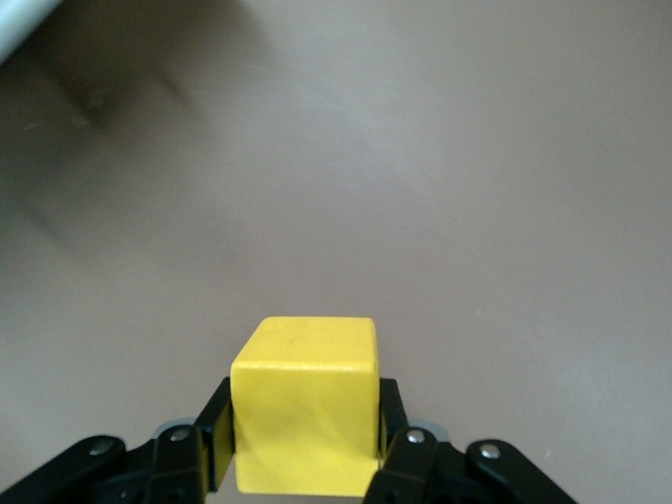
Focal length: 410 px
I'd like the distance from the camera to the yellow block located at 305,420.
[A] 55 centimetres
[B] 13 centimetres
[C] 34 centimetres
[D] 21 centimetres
B
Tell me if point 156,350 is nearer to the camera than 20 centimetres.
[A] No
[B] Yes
A
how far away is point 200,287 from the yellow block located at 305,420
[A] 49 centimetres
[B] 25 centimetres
B
